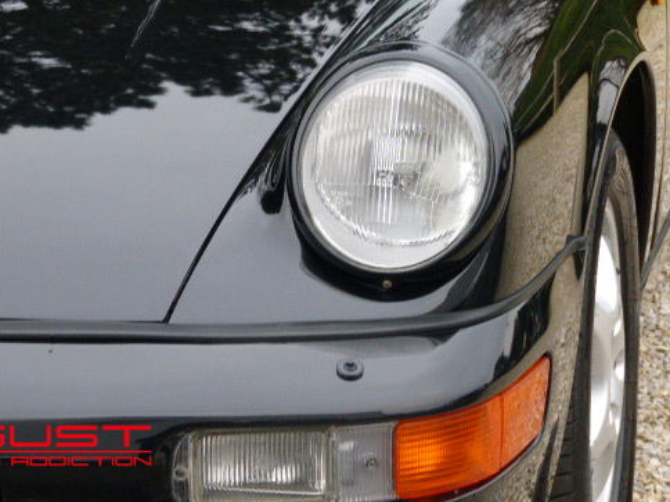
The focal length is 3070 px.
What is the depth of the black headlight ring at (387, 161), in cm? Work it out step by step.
Edges: (402, 48), (402, 276)
Physical span ≈ 23.2 cm
Span in pixels = 276 - 48 = 228 px
Distance from the camera = focal length * physical span / span in pixels = 3070 * 23.2 / 228 = 312.4 cm
